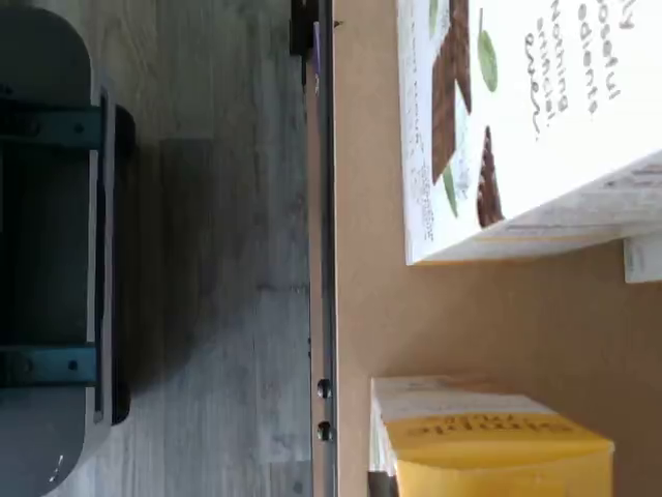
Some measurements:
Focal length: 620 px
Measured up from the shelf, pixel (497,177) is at 12.9 centimetres.
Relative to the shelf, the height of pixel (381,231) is 0.0 centimetres.
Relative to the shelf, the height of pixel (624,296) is 0.0 centimetres.
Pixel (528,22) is 15.4 centimetres above the shelf.
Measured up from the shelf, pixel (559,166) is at 15.9 centimetres.
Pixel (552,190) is 15.5 centimetres above the shelf.
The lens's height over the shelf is 26.0 centimetres.
